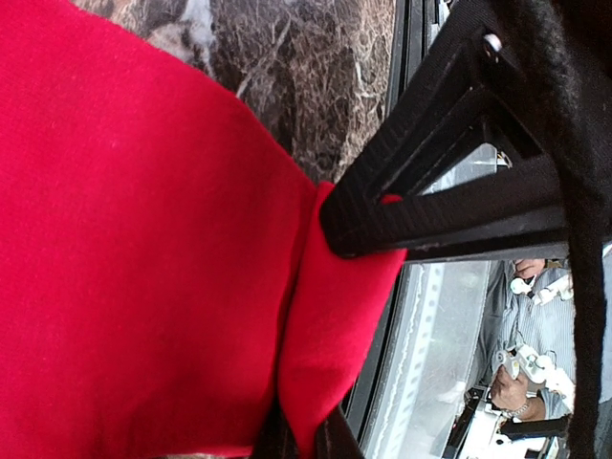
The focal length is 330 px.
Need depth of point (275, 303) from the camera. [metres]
Point (275, 303) sits about 0.081 m away.
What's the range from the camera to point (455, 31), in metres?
I'd say 0.062 m.
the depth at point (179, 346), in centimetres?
Looks like 6.2 cm.
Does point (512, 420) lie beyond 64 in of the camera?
no
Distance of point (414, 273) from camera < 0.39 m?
yes
